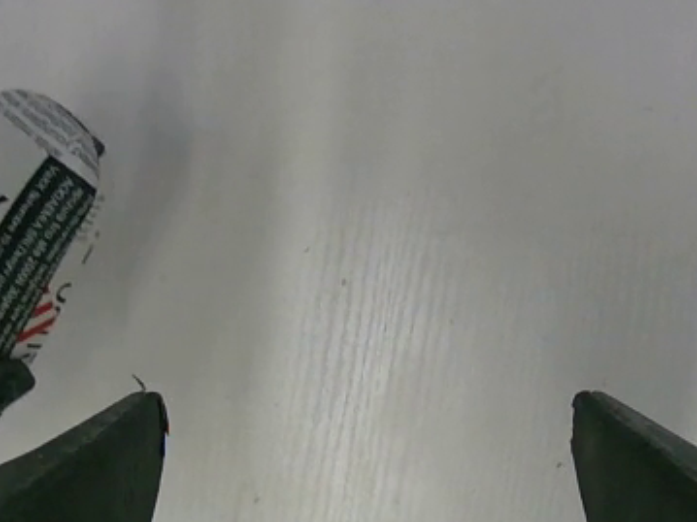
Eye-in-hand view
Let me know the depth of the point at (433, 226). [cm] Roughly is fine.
29 cm
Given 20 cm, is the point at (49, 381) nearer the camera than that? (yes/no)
no
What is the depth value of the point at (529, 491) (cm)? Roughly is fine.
27 cm
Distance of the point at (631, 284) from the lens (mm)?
263 mm
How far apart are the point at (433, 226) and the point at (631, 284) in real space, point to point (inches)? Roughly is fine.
3 in
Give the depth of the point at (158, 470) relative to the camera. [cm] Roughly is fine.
14 cm
